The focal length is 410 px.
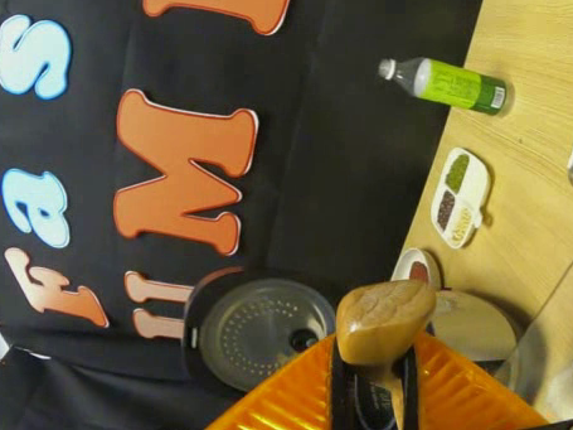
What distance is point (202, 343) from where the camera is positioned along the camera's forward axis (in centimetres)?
49.2

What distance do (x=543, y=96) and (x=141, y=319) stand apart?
3.825 feet

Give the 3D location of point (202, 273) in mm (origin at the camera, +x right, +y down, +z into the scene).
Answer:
(-218, 170, 1005)

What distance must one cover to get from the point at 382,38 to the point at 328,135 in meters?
0.249

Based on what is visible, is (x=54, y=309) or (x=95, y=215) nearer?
(x=95, y=215)

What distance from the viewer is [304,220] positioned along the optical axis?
0.908 m

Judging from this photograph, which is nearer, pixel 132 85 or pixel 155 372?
pixel 132 85

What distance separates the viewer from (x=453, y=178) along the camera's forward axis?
657mm

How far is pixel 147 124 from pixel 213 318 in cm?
51.0

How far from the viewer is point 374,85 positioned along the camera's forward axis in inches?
29.22

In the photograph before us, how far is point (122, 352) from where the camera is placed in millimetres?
1215

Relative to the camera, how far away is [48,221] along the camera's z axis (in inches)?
37.54

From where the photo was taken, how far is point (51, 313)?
1134 millimetres

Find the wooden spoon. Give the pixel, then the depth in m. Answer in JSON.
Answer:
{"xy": [384, 320], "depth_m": 0.114}

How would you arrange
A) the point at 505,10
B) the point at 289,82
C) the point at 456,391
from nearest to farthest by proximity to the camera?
1. the point at 456,391
2. the point at 505,10
3. the point at 289,82

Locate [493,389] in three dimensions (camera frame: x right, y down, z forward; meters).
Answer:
(0.056, 0.061, 0.096)

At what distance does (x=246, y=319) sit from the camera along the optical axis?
1.733ft

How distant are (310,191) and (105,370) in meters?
1.070
